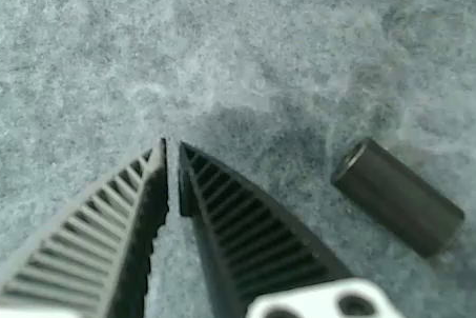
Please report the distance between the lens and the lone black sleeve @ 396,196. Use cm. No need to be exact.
I'd say 12 cm.

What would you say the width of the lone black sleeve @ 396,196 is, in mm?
Best guess: 16 mm.

